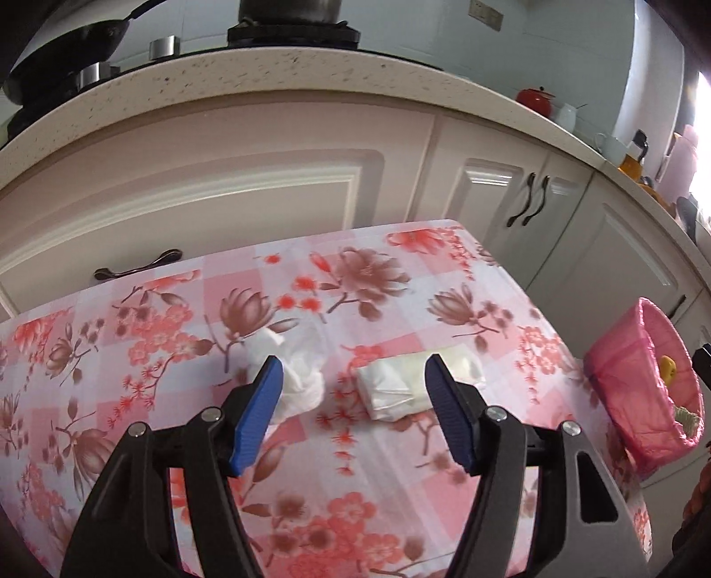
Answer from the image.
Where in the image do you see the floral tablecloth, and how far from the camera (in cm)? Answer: x=377, y=293, 25.9cm
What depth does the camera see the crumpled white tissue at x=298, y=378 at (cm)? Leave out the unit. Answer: 15.3
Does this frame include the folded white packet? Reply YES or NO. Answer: YES
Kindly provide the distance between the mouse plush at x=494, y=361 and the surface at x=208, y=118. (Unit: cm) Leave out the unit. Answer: not in this picture
